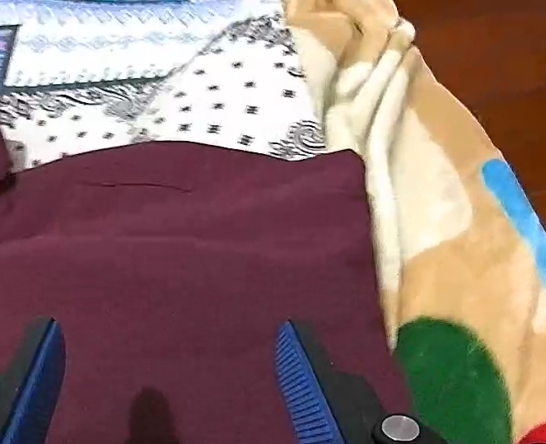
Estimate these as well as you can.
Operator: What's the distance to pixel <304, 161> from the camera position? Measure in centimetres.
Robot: 22.9
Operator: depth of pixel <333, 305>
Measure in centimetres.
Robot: 17.6
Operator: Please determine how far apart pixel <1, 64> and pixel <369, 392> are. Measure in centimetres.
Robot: 37.7
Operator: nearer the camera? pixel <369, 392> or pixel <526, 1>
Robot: pixel <369, 392>
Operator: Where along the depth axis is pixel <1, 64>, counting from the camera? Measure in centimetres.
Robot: 34.5
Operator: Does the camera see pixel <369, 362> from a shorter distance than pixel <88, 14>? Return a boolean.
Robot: true
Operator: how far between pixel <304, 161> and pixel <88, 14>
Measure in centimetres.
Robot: 27.5
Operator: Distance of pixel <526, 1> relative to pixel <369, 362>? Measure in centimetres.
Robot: 144.8
